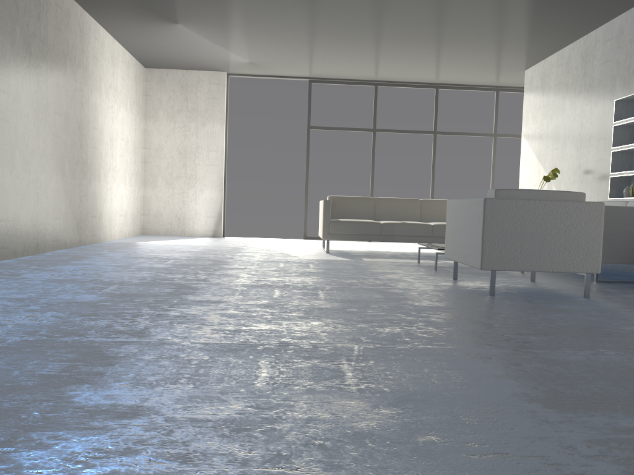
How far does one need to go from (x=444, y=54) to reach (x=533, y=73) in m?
1.33

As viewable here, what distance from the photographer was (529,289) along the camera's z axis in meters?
3.70

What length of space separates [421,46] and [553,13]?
162 centimetres

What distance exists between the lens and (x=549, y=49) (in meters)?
6.61

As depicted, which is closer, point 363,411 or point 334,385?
point 363,411

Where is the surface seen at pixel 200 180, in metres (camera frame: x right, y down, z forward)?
(-1.77, -0.86, 8.33)

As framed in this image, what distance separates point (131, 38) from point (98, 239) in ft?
8.21

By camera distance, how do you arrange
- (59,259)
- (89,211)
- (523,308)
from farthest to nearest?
1. (89,211)
2. (59,259)
3. (523,308)

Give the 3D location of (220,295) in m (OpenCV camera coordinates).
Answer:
(-0.52, 0.32, 2.99)

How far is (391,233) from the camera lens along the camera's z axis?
609 cm

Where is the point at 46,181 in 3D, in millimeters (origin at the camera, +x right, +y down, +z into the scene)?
(-2476, -513, 5029)

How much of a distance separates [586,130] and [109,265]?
16.5 feet

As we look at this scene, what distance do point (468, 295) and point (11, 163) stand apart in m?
3.65

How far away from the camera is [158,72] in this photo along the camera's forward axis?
26.9 feet

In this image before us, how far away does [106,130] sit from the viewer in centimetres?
658

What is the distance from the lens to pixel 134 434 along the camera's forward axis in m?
1.17

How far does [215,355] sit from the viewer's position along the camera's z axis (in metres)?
1.80

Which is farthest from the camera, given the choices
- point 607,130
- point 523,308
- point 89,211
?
point 89,211

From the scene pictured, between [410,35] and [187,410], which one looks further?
[410,35]

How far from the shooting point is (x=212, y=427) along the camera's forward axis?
122cm

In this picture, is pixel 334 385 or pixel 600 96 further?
pixel 600 96

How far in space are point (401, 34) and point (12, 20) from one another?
3.90 meters

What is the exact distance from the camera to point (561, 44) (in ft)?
20.9
